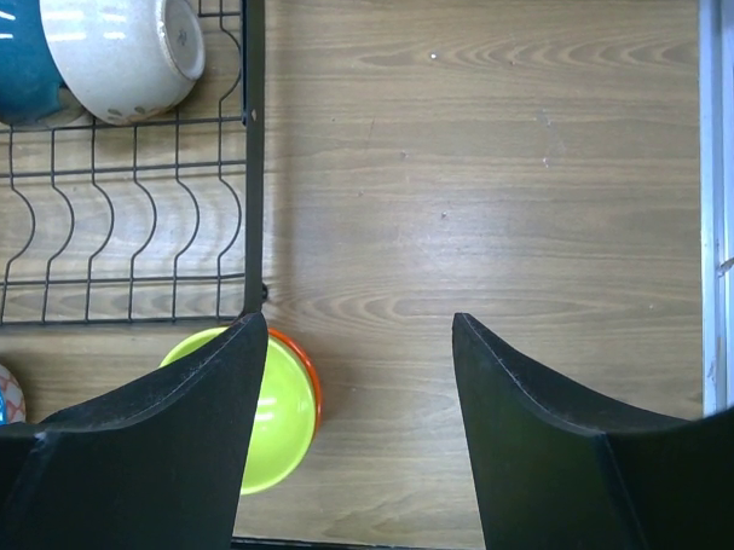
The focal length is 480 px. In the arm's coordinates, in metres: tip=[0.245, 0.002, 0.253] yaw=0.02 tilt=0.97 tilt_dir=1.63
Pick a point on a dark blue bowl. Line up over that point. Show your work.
Dark blue bowl: pixel (28, 96)
Going straight down, the gripper lands at: (386, 316)
Gap right in the image ≈ -0.237 m
Gap up in the image ≈ 0.151 m
Image right, in the arm's axes = (cos(yaw), sin(yaw)) = (cos(0.02), sin(0.02)) = (1.000, 0.020)
Image up, in the arm's axes = (-sin(yaw), cos(yaw)) = (-0.020, 1.000)
Move = gap right × image right + gap up × image up = -0.237 × (1.000, 0.020) + 0.151 × (-0.020, 1.000) = (-0.240, 0.146) m
New position = tip + move = (0.245, 0.002) + (-0.240, 0.146) = (0.005, 0.148) m
Length of the move = √((-0.240)² + 0.146²) = 0.281 m
Lined up already (within 0.02 m)? 0.281 ≥ 0.02, so no
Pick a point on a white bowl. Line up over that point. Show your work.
White bowl: pixel (122, 29)
Going straight down, the gripper lands at: (386, 316)
Gap right in the image ≈ -0.160 m
Gap up in the image ≈ 0.183 m
Image right, in the arm's axes = (cos(yaw), sin(yaw)) = (cos(0.02), sin(0.02)) = (1.000, 0.020)
Image up, in the arm's axes = (-sin(yaw), cos(yaw)) = (-0.020, 1.000)
Move = gap right × image right + gap up × image up = -0.160 × (1.000, 0.020) + 0.183 × (-0.020, 1.000) = (-0.164, 0.180) m
New position = tip + move = (0.245, 0.002) + (-0.164, 0.180) = (0.081, 0.182) m
Length of the move = √((-0.164)² + 0.180²) = 0.244 m
Lined up already (within 0.02 m)? 0.244 ≥ 0.02, so no
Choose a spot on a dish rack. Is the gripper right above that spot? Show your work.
Dish rack: pixel (120, 224)
Going straight down, the gripper lands at: (386, 316)
Gap right in the image ≈ -0.225 m
Gap up in the image ≈ 0.080 m
Image right, in the arm's axes = (cos(yaw), sin(yaw)) = (cos(0.02), sin(0.02)) = (1.000, 0.020)
Image up, in the arm's axes = (-sin(yaw), cos(yaw)) = (-0.020, 1.000)
Move = gap right × image right + gap up × image up = -0.225 × (1.000, 0.020) + 0.080 × (-0.020, 1.000) = (-0.227, 0.075) m
New position = tip + move = (0.245, 0.002) + (-0.227, 0.075) = (0.018, 0.077) m
Length of the move = √((-0.227)² + 0.075²) = 0.239 m
Lined up (within 0.02 m)? 0.239 ≥ 0.02, so no
